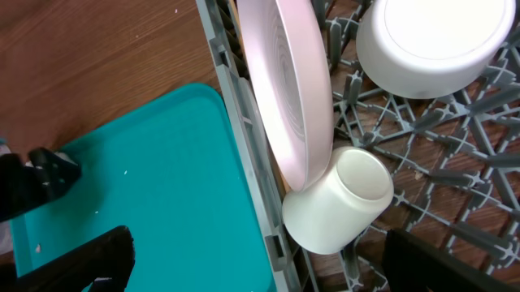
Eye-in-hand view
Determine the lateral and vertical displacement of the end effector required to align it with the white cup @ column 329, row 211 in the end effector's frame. right by 0.053m, down by 0.055m
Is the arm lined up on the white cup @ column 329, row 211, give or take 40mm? no
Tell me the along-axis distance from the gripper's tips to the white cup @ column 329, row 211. 0.086m
